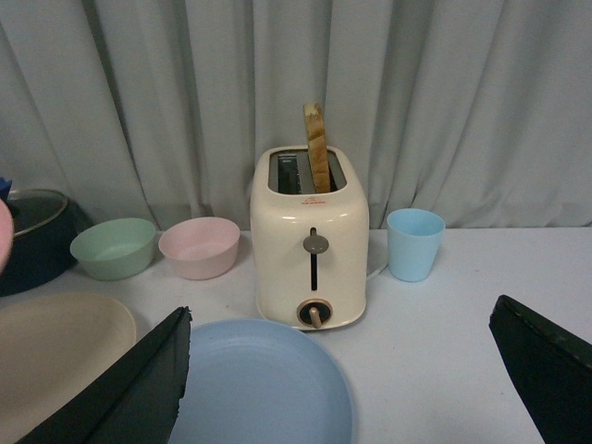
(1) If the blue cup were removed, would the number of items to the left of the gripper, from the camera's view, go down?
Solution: no
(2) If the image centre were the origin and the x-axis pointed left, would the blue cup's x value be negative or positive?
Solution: negative
